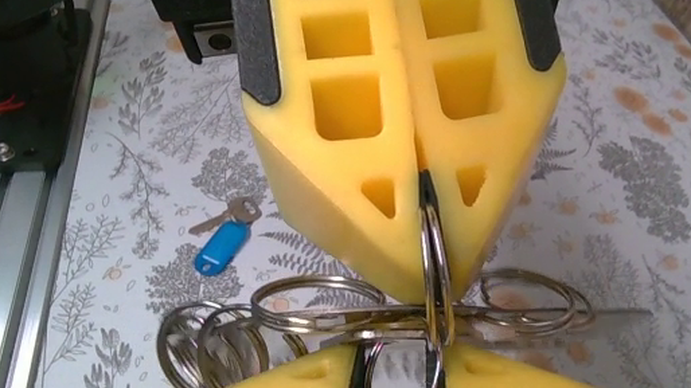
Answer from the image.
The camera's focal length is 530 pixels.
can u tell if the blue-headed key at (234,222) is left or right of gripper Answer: Left
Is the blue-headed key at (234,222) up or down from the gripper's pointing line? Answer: Down
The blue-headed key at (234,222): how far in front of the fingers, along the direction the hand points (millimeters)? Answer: Approximately 268 mm
